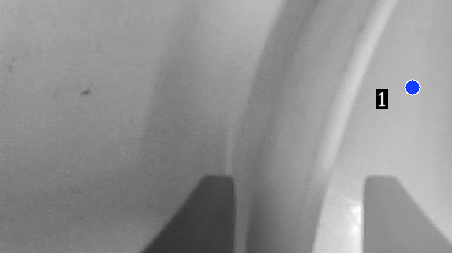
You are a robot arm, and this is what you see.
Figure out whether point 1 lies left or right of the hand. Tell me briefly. Right.
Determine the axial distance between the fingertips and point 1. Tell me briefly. Around 1.7 inches to go.
